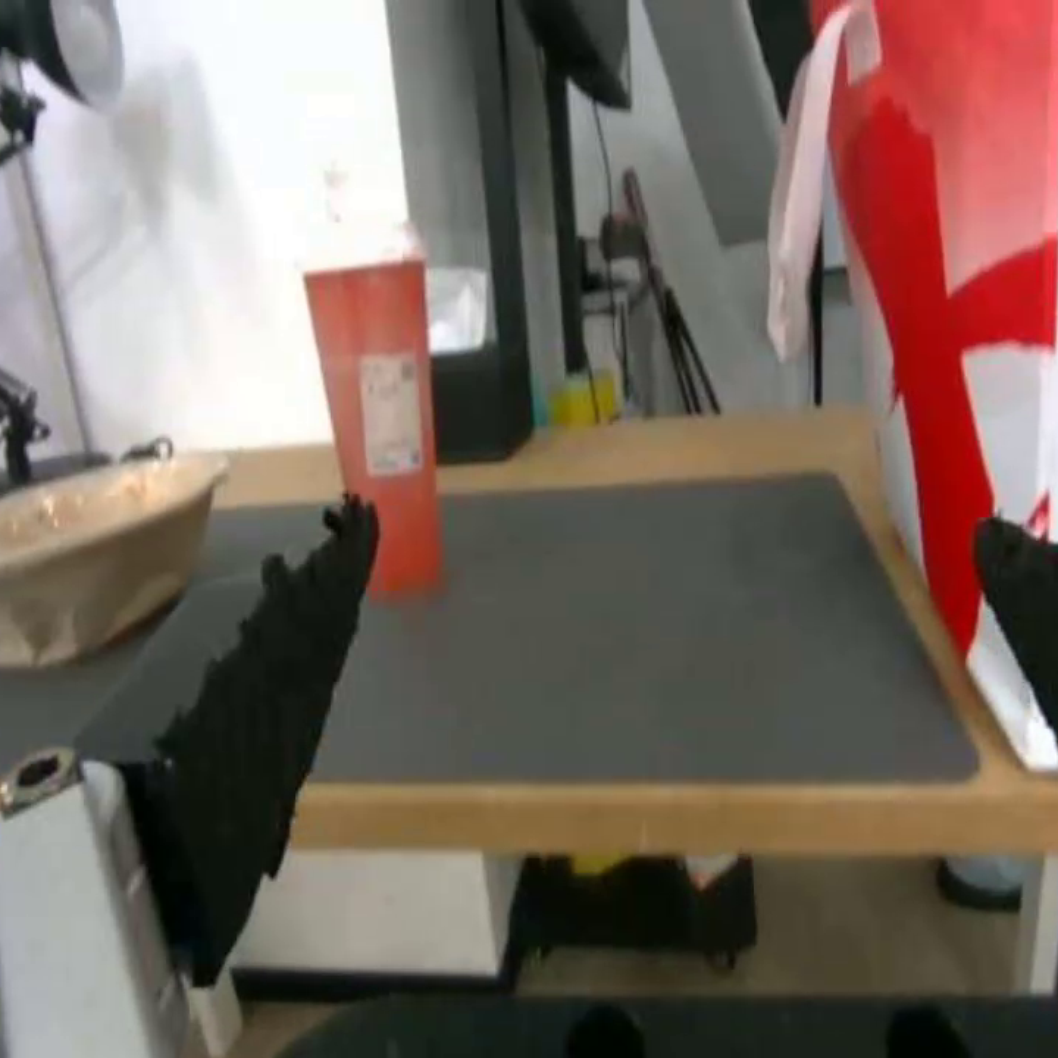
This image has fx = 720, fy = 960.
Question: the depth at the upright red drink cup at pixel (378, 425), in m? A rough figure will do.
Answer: 0.47 metres.

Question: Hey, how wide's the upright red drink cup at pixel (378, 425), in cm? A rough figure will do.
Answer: 6 centimetres.

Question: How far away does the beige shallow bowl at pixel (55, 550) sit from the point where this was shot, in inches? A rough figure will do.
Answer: 17 inches.

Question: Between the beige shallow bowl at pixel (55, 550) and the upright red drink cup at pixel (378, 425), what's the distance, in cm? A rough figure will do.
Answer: 19 centimetres.

